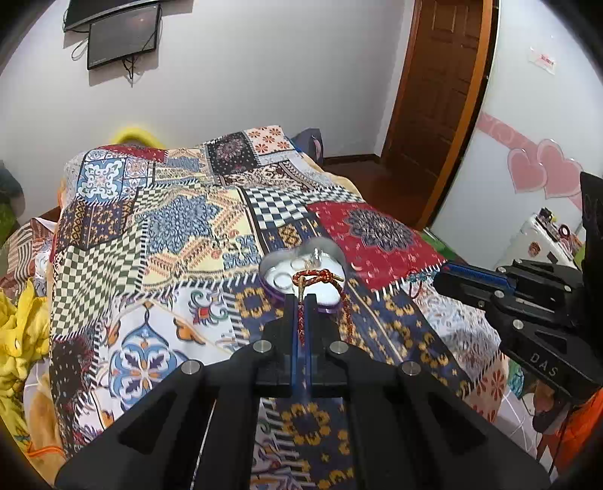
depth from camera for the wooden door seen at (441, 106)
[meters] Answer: 1.325 meters
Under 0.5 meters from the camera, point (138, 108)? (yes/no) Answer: no
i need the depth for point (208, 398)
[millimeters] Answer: 58 millimeters
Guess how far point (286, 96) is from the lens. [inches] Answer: 51.9 inches
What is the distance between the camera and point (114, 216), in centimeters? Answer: 36.1 centimeters
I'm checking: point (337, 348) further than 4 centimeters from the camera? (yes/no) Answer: yes
